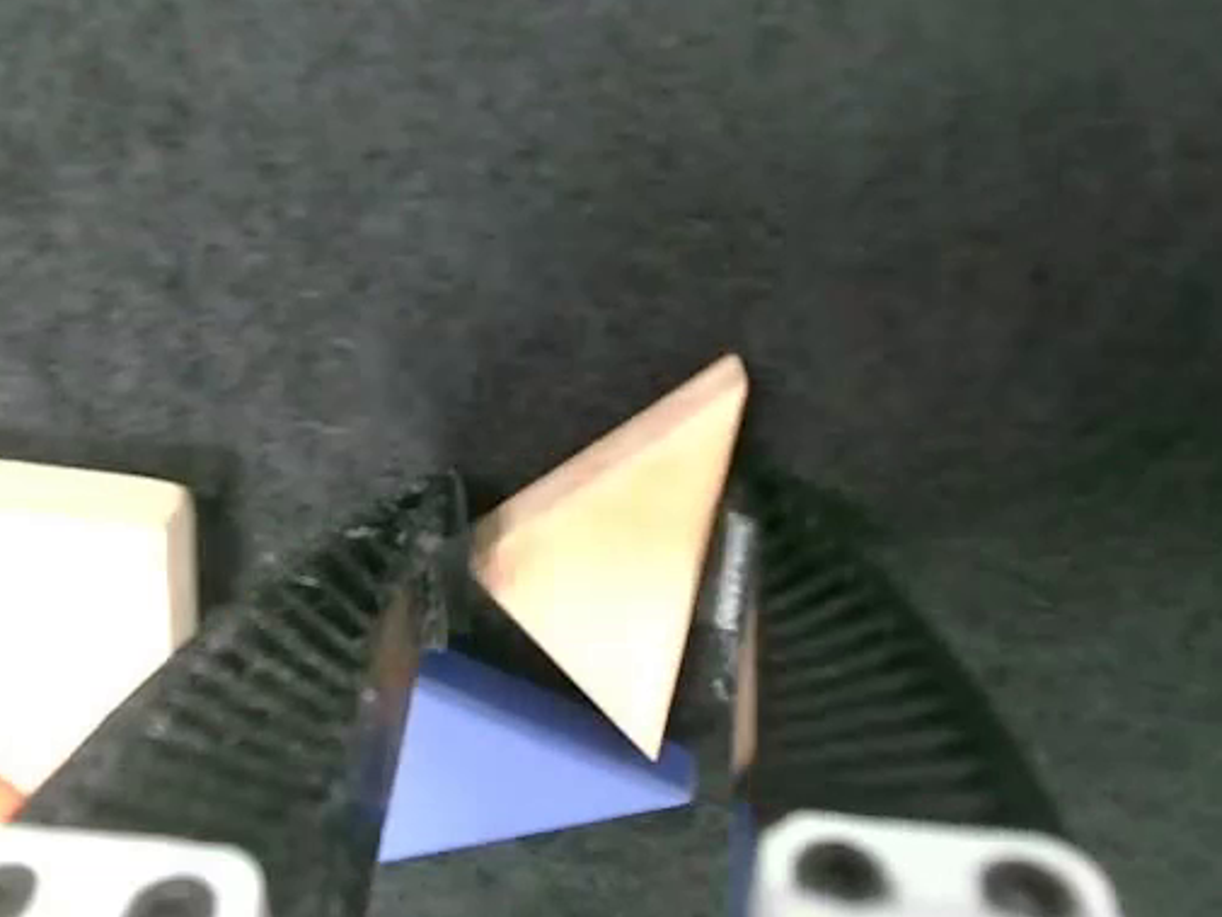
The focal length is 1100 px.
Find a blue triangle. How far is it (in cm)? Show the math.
Position in the image: (509, 763)
Edges: (509, 673), (540, 832)
Apparent size = √((540 - 509)² + (832 - 673)²) = 162 px
Physical size ≈ 2.0 cm
Distance = focal length × physical size / apparent size = 1100 × 2.0 / 162 = 13.6 cm
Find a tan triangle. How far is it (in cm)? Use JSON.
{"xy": [615, 560], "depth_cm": 11.4}
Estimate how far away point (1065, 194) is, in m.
0.100
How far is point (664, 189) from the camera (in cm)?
10.1
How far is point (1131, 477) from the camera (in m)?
0.114
